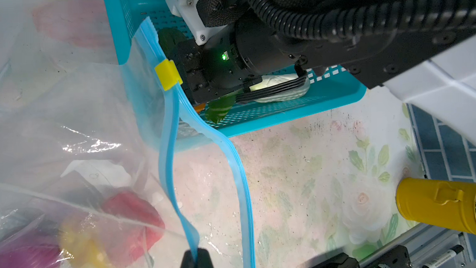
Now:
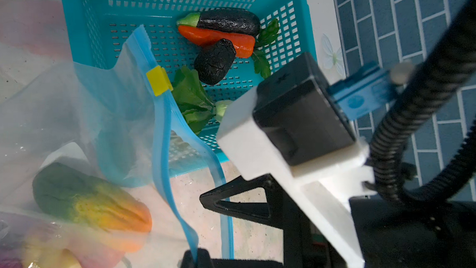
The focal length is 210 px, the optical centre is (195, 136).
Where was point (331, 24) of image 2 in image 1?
out of view
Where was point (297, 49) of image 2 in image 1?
hidden
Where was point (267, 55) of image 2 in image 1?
hidden
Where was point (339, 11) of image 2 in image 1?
out of view
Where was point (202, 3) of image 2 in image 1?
out of view
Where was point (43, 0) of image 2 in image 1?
out of view
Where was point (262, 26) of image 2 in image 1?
out of view
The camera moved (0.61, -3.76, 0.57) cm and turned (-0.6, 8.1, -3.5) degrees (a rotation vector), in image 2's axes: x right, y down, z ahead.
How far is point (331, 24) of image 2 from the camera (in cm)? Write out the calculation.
In image 1: out of view, so can't triangulate
Estimated depth ~ 55.1 cm
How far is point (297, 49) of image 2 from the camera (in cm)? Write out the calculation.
In image 1: hidden, so can't triangulate
Estimated depth ~ 35.9 cm
